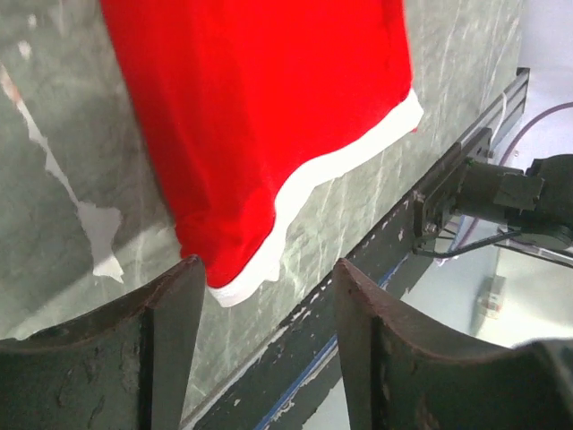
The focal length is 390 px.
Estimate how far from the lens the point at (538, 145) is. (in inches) roughly 25.3in
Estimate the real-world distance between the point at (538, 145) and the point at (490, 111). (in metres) roughly 0.212m
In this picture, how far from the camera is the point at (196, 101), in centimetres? roughly 14.9cm
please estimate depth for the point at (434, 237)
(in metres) roughly 0.415m
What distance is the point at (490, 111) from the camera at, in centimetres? roughly 50.0cm
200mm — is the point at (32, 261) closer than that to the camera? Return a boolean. true
